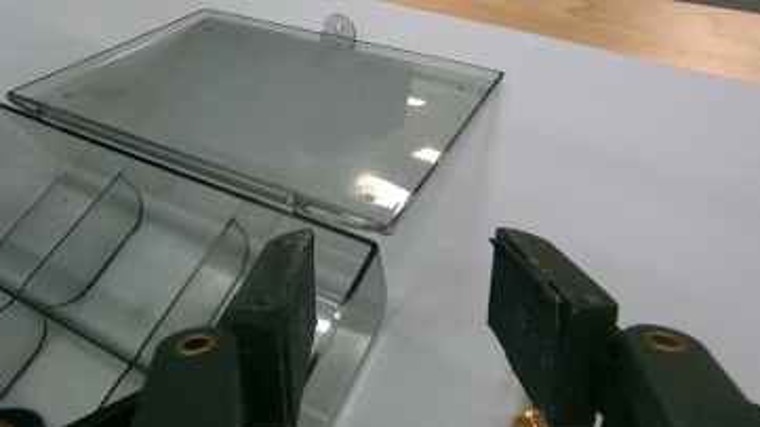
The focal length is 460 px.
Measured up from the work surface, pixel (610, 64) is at 0.0 cm.
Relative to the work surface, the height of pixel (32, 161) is 1.8 cm.
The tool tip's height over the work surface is 5.8 cm.
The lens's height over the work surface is 16.0 cm.
